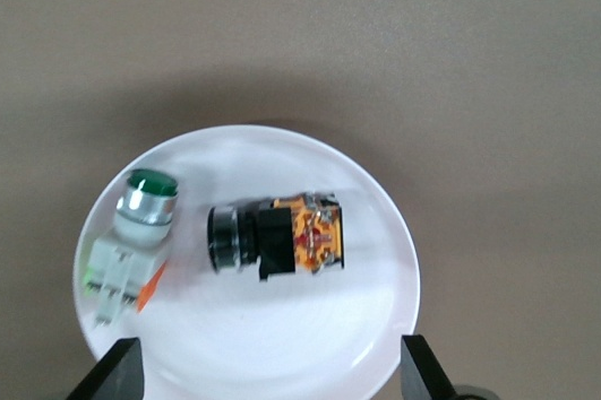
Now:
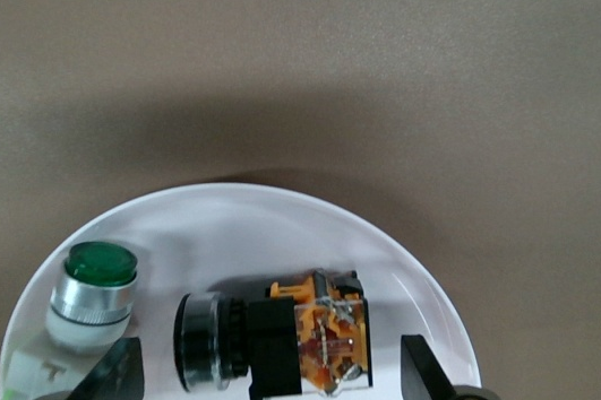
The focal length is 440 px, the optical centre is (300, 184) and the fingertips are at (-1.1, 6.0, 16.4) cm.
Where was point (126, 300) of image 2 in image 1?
[171, 209]
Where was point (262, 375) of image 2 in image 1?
[267, 260]
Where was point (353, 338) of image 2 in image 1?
[331, 234]
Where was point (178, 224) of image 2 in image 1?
[205, 158]
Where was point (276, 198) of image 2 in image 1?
[278, 138]
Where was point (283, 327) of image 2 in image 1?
[283, 225]
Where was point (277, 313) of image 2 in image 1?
[279, 216]
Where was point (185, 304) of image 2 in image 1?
[213, 212]
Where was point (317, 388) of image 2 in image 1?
[306, 268]
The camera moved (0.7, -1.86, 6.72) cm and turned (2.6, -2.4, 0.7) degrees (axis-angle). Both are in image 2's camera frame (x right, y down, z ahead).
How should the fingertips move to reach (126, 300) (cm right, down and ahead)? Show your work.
Match in image 1: (171, 209)
Lens distortion: small
Corrected for the turn = (171, 209) rotated by (-2.6, 2.4, -0.7) degrees = (191, 230)
Parallax in y = 230 - 300 = -70 px
Pixels from centre = 230 - 184 = 46 px
Depth = (focal length * move down - pixels from centre * move ahead) / parallax = (440 * (-1.86) - 46 * 6.72) / (-70) = (-818.4 - 309.12) / (-70) = -1127.52 / (-70) = 16.1 cm
Right of the camera = (x - centre x) * depth / focal length = (126 - 300) * 16.1 / 440 = -6.4 cm
Down from the camera = (y - centre y) * depth / focal length = (300 - 184) * 16.1 / 440 = 4.2 cm
Offset = (right, down, depth) - fingertips = (-6.4, 4.2, 16.1) - (-1.1, 6.0, 16.4) = (-5.3, -1.8, -0.3) cm
Between the fingers? no
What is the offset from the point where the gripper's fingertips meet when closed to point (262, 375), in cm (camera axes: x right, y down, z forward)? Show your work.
Match in image 1: (267, 260)
Lens distortion: small
Corrected for the turn = (267, 260) rotated by (-2.6, 2.4, -0.7) degrees = (286, 281)
Parallax in y = 281 - 375 = -94 px
Pixels from centre = 281 - 184 = 97 px
Depth = (focal length * move down - pixels from centre * move ahead) / parallax = (440 * (-1.86) - 97 * 6.72) / (-94) = (-818.4 - 651.84) / (-94) = -1470.24 / (-94) = 15.6 cm
Right of the camera = (x - centre x) * depth / focal length = (262 - 300) * 15.6 / 440 = -1.3 cm
Down from the camera = (y - centre y) * depth / focal length = (375 - 184) * 15.6 / 440 = 6.8 cm
Offset = (right, down, depth) - fingertips = (-1.3, 6.8, 15.6) - (-1.1, 6.0, 16.4) = (-0.2, 0.8, -0.8) cm
Between the fingers? yes
